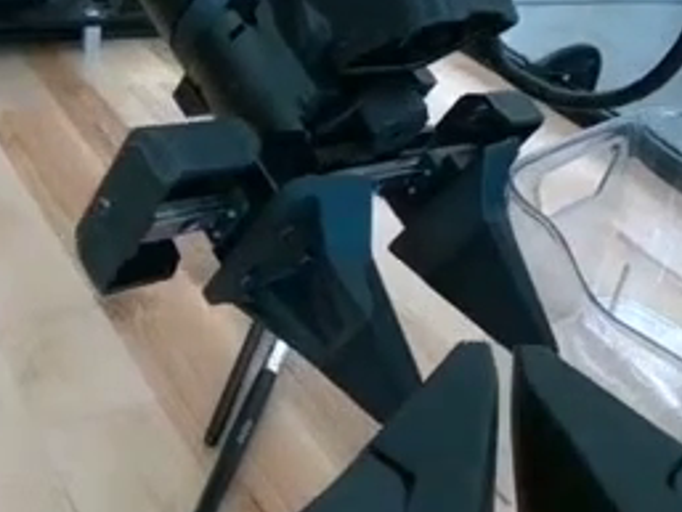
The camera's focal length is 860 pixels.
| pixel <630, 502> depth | 65 millimetres |
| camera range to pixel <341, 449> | 338 millimetres |
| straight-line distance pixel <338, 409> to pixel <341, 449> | 22 millimetres |
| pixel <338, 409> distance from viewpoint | 356 millimetres |
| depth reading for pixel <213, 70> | 281 millimetres |
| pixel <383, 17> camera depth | 249 millimetres |
